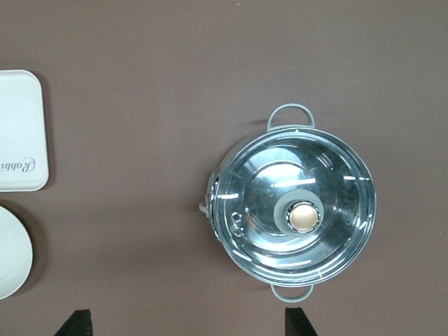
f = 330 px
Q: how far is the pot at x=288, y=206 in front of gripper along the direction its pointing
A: Around 11.3 inches forward.
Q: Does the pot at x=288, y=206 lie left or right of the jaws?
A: The pot at x=288, y=206? right.
